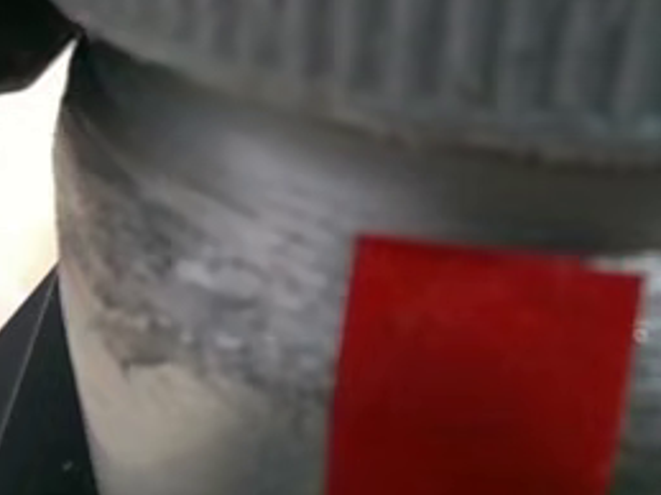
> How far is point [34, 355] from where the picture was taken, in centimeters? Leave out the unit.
7.2
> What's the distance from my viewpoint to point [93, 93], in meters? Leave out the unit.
0.059
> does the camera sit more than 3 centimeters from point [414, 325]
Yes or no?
Yes
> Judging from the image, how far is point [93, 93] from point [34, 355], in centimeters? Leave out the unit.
2.2
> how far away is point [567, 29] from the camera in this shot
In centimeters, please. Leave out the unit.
4.8
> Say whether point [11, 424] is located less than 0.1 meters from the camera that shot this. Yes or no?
Yes
